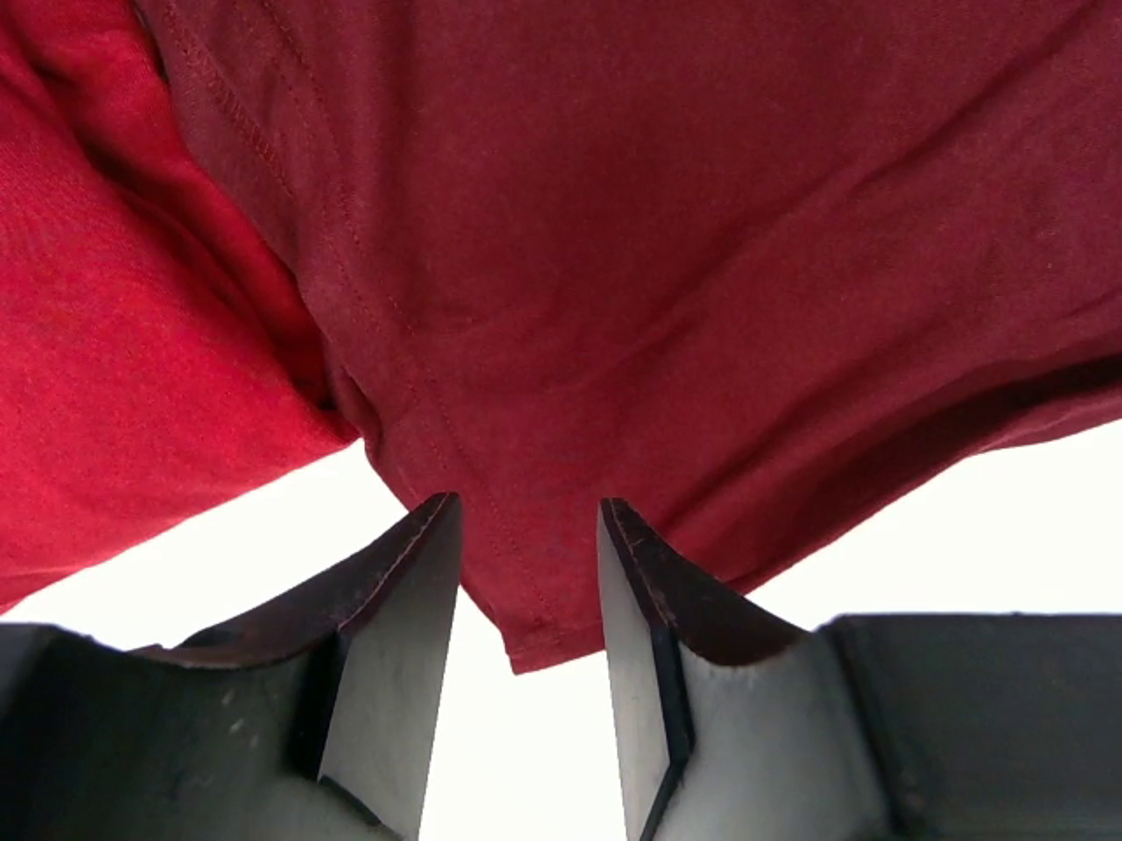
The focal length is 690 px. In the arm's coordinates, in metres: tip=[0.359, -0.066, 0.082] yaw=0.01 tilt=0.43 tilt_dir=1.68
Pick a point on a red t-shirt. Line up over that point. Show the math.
Red t-shirt: at (726, 263)
Going straight down, the gripper lands at: (546, 394)
Error right in the picture ≈ 0.048 m
Error up in the picture ≈ 0.041 m
Picture right, in the arm's axes = (cos(yaw), sin(yaw)) = (cos(0.01), sin(0.01)) = (1.000, 0.010)
Picture up, in the arm's axes = (-sin(yaw), cos(yaw)) = (-0.010, 1.000)
Move = error right × picture right + error up × picture up = 0.048 × (1.000, 0.010) + 0.041 × (-0.010, 1.000) = (0.048, 0.041) m
Goal = tip + move = (0.359, -0.066) + (0.048, 0.041) = (0.407, -0.025) m
Length of the move = √(0.048² + 0.041²) = 0.063 m
Lined up already (within 0.02 m)? 0.063 ≥ 0.02, so no
